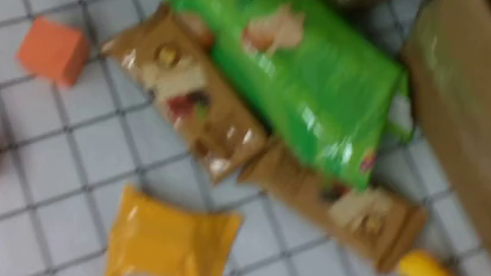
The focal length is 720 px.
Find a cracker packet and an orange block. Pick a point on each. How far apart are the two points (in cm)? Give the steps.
Cracker packet: pixel (167, 60), depth ≈ 52.9 cm
Orange block: pixel (52, 52), depth ≈ 51.7 cm
Gap across the image ≈ 7.9 cm
Depth gap = 52.9 - 51.7 = 1.2 cm
Distance = sqrt(gap across the image^2 + depth gap^2) = sqrt(7.9^2 + 1.2^2) = 8.0 cm
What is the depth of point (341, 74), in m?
0.51
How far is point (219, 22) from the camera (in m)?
0.52
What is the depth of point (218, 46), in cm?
52.7
